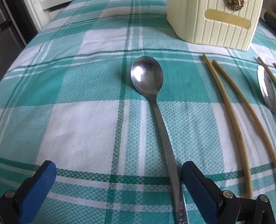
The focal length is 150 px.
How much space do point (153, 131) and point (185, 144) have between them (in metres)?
0.03

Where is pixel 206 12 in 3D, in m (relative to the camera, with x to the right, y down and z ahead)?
(0.108, -0.148, 0.171)

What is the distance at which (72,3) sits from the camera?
1.522 ft

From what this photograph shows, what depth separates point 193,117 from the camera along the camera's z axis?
141 millimetres

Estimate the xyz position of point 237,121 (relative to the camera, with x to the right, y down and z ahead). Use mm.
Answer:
(110, 8, 137)

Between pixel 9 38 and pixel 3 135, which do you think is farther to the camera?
pixel 9 38

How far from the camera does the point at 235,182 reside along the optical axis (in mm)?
102

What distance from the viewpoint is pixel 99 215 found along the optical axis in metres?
0.09

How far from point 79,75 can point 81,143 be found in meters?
0.10

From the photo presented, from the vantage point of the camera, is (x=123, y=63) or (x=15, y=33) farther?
(x=15, y=33)

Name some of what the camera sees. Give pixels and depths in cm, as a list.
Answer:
- cream box (211,22): 18.3 cm
- checked cloth (75,134): 13.3 cm
- big spoon (164,138): 12.9 cm

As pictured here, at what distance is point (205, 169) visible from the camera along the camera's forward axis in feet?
0.36

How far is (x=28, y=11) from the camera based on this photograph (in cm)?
42.6

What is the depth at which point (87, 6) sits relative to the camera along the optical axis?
396 millimetres

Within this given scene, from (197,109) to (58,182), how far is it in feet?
0.49

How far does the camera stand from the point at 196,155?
0.392ft

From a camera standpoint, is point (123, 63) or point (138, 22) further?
point (138, 22)

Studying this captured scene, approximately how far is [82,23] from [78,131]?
0.946 ft
